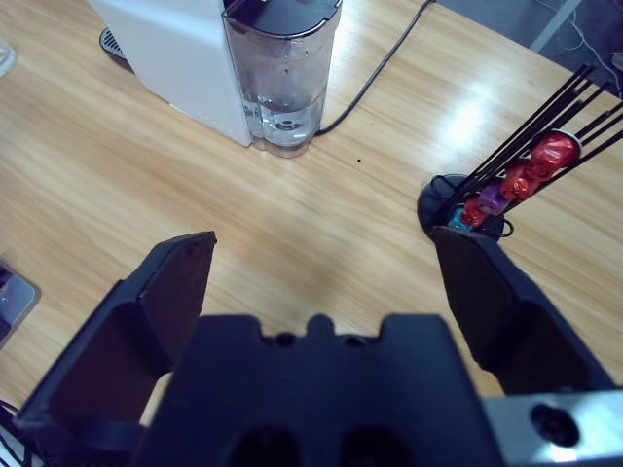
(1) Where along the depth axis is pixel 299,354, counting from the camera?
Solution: 5.2cm
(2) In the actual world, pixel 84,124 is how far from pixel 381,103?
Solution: 40.1cm
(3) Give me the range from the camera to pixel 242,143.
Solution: 37.6cm
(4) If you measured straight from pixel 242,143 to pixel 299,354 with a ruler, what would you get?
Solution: 37.1cm
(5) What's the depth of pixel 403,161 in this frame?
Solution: 39.5cm
